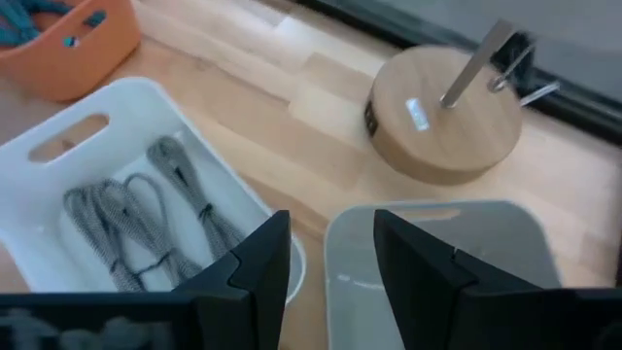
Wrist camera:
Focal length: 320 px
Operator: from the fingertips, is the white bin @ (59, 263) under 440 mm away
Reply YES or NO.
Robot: YES
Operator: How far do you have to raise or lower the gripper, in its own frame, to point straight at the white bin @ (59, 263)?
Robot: down by 88 mm
